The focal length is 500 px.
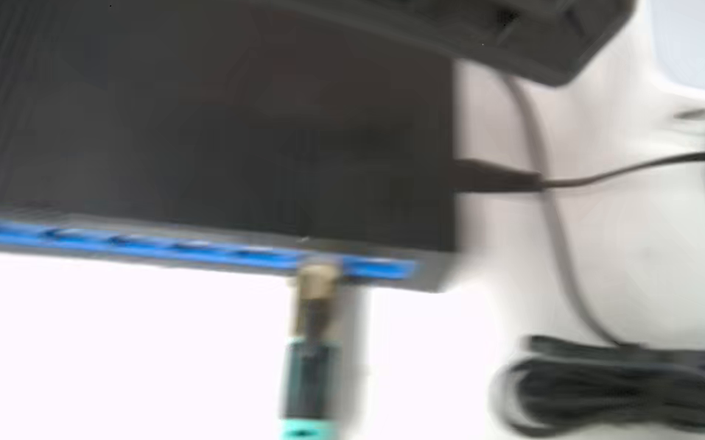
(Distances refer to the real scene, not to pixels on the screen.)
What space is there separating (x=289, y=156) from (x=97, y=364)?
6.7 cm

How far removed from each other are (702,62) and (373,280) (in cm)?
12.0

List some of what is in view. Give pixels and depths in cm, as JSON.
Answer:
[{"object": "plug", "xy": [311, 357], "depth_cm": 11.4}, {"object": "switch", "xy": [143, 129], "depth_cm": 12.2}]

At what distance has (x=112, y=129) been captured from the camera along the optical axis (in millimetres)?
122

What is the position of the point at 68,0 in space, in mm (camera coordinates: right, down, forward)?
(-72, -52, 136)

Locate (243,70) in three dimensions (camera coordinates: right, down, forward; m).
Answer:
(-0.027, -0.035, 0.131)

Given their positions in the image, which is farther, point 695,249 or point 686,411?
point 695,249

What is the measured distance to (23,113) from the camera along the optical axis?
0.12 metres

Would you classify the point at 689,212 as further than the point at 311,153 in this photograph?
Yes

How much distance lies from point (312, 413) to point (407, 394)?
2.8 centimetres

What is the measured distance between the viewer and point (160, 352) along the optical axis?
127 mm

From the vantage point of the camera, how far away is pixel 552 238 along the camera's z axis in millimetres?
145

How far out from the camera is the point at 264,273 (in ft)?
0.44

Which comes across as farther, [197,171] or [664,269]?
[664,269]

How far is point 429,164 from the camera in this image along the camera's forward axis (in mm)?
123

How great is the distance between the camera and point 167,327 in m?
0.13

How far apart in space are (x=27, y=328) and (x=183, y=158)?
0.187 ft

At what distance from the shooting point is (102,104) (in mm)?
124
